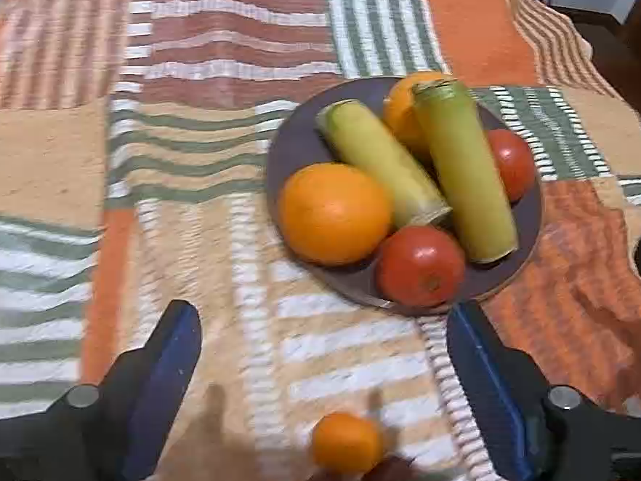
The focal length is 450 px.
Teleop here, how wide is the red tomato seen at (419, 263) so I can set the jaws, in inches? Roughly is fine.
roughly 2 in
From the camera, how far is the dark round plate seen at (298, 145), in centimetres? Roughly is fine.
roughly 31 cm
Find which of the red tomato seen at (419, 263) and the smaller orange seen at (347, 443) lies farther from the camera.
the red tomato
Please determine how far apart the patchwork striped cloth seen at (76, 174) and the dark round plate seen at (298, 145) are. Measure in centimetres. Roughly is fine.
roughly 16 cm
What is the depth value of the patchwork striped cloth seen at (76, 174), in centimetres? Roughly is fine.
roughly 29 cm
